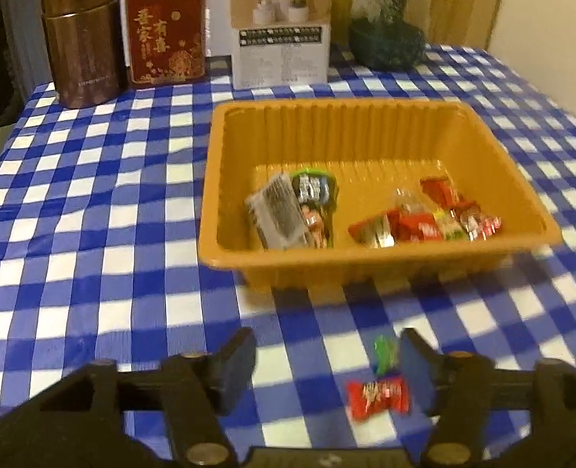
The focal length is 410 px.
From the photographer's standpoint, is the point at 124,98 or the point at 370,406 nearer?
the point at 370,406

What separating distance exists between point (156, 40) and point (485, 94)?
504mm

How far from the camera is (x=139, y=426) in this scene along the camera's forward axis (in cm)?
23.3

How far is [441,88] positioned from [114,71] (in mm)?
483

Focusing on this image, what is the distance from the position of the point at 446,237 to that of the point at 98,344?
29.6 centimetres

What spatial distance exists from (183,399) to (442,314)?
26.6 centimetres

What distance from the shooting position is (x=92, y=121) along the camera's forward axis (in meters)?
0.48

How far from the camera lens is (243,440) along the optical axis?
23.4cm

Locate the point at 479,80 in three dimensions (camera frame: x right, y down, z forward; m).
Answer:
(0.321, -0.265, 0.616)

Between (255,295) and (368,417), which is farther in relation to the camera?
(255,295)

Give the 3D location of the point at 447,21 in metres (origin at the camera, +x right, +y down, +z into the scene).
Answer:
(0.298, -0.413, 0.679)

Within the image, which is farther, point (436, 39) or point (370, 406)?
point (436, 39)

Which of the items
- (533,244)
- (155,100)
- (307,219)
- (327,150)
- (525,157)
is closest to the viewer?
(533,244)

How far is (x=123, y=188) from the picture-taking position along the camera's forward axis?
1.284 ft

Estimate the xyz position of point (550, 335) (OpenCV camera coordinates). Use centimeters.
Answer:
(21.4, 8.4, 28.2)

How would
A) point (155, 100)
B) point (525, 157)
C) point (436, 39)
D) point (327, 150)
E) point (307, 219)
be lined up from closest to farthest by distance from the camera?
1. point (307, 219)
2. point (327, 150)
3. point (525, 157)
4. point (155, 100)
5. point (436, 39)

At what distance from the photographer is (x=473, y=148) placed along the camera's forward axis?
385 mm

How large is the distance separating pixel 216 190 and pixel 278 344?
0.397 feet

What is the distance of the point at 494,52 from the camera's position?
28.33 inches

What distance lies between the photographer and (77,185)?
39.6 centimetres

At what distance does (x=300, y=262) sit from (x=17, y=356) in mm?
230

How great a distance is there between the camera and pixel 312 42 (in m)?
0.52

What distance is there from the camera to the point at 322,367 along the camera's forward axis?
10.75 inches
